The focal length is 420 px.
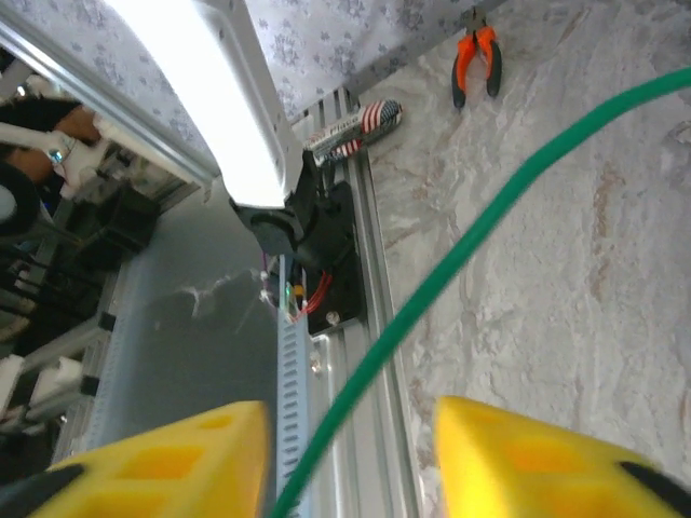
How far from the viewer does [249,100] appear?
27.5cm

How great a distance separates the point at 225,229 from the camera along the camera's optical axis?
2.185ft

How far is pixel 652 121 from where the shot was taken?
347 millimetres

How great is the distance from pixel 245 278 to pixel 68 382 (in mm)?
395

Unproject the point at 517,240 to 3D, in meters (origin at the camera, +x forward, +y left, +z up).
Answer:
(0.369, -0.150, 0.017)

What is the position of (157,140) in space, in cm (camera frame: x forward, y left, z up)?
(69.3, 31.4, 19.6)

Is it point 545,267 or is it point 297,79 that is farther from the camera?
point 297,79

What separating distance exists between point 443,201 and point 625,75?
198 mm

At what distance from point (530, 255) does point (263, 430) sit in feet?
1.061

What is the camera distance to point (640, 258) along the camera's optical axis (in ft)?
1.000

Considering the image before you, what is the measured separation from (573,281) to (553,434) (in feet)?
0.951

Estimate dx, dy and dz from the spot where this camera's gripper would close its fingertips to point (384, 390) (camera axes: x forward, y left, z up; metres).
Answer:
(0.282, -0.033, -0.081)

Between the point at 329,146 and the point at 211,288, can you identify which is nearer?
the point at 329,146

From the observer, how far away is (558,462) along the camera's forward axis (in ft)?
0.218

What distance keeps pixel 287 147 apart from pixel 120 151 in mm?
1029

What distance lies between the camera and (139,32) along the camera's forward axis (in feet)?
0.781

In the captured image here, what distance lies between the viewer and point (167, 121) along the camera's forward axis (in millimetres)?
693

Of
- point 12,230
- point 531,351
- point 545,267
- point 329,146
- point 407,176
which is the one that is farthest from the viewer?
point 12,230

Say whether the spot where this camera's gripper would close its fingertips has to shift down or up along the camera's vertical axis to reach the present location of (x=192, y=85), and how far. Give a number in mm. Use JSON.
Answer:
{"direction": "up", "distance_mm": 146}

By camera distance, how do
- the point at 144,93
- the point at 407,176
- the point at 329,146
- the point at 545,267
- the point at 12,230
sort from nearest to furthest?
the point at 545,267
the point at 407,176
the point at 329,146
the point at 144,93
the point at 12,230

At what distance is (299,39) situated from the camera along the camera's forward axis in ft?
1.982

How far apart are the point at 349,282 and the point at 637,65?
1.108 feet

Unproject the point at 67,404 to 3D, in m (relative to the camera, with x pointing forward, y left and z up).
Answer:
(0.692, 0.464, -0.240)

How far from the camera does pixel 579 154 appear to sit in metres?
0.372

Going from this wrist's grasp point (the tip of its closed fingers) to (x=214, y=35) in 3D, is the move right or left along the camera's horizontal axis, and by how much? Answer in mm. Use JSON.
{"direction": "left", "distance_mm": 75}

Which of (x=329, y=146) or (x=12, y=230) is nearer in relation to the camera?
(x=329, y=146)

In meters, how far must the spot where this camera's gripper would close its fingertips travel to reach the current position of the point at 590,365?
0.264
